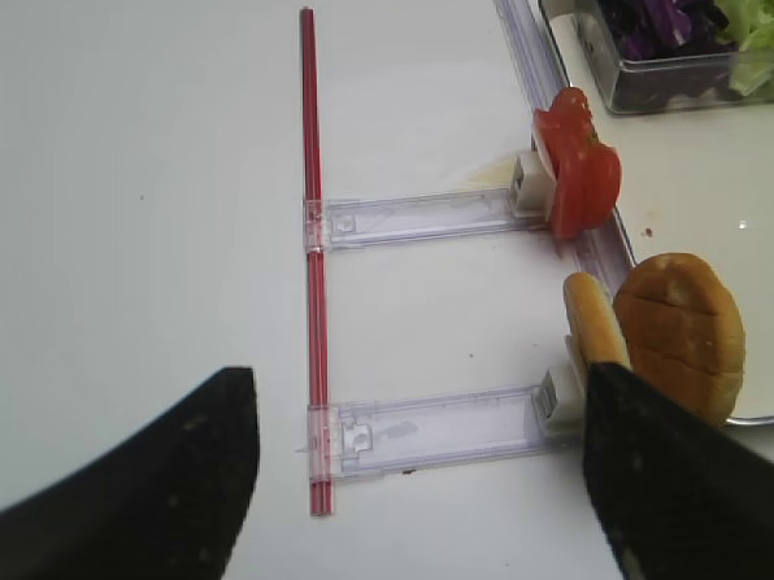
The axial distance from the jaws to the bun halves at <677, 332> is 0.150 m.
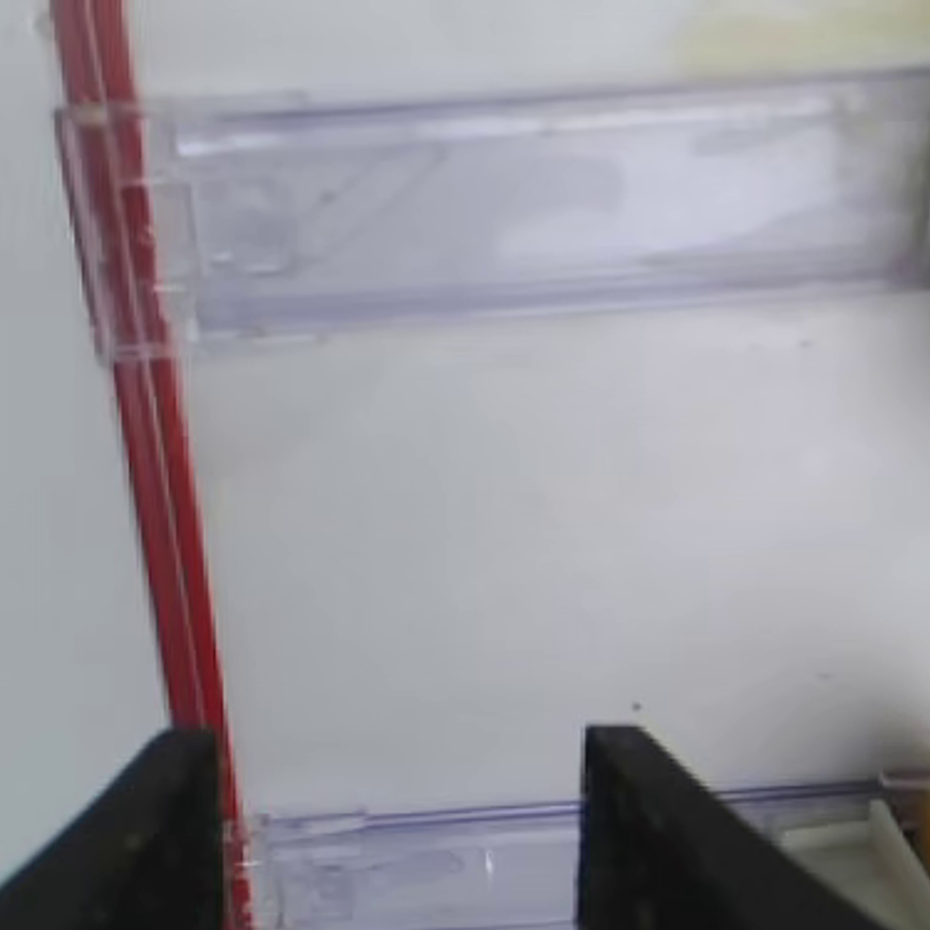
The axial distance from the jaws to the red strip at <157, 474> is 0.099 m.
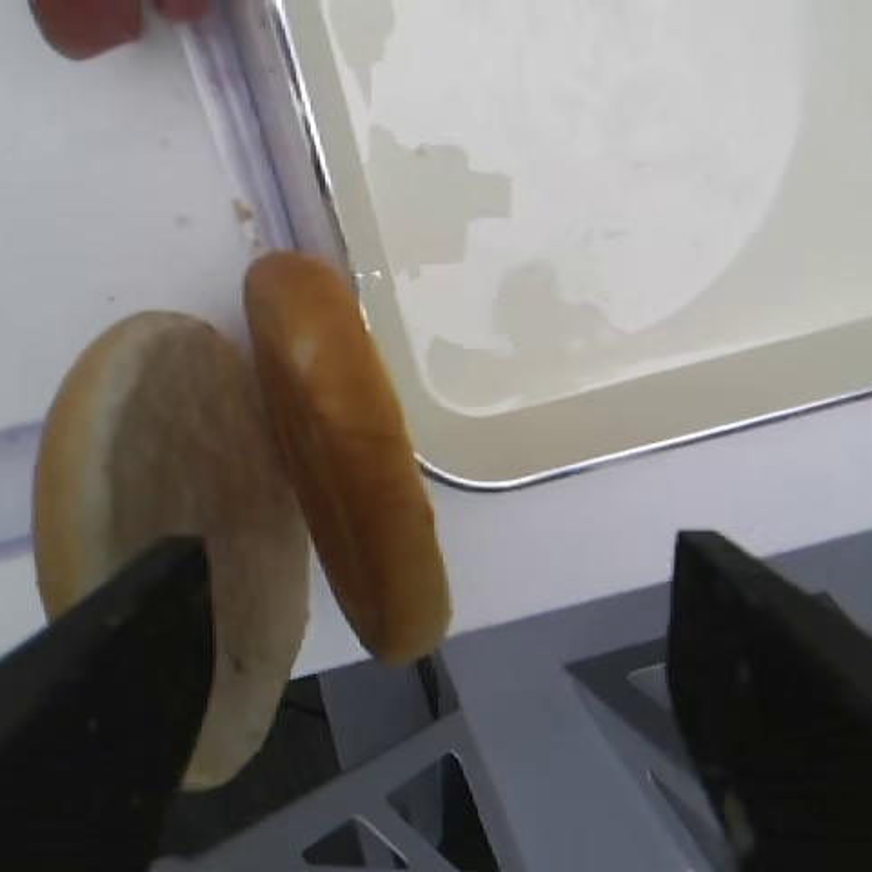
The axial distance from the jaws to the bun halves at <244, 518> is 0.069 m.
